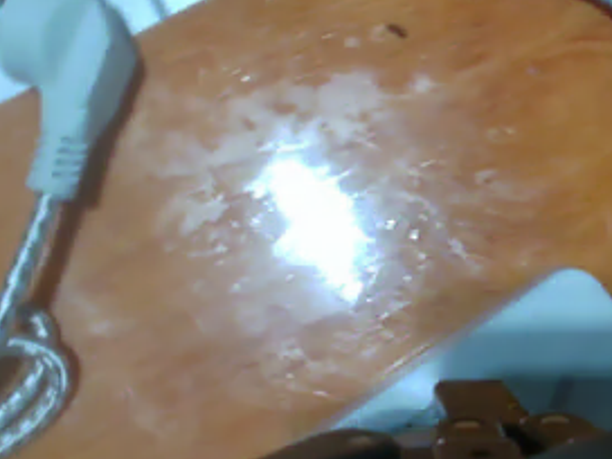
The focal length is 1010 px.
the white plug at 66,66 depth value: 0.296m
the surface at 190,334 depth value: 0.317m
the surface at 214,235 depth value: 0.319m
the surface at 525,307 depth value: 0.280m
